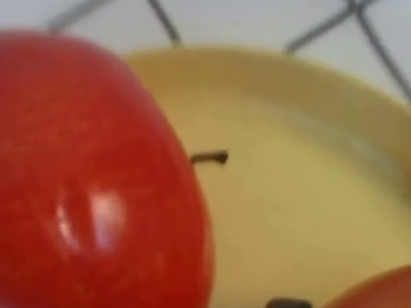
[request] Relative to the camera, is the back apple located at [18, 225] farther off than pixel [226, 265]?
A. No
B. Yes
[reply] A. No
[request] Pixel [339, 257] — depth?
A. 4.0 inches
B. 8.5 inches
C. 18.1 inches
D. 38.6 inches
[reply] B. 8.5 inches
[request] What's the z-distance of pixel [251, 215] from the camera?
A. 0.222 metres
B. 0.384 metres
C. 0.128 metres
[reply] A. 0.222 metres
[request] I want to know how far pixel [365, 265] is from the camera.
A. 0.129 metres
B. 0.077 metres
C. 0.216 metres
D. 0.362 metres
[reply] C. 0.216 metres
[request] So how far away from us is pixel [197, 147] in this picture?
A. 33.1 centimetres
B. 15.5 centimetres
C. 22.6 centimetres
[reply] C. 22.6 centimetres
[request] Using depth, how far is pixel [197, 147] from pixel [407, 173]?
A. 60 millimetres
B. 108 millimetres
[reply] A. 60 millimetres
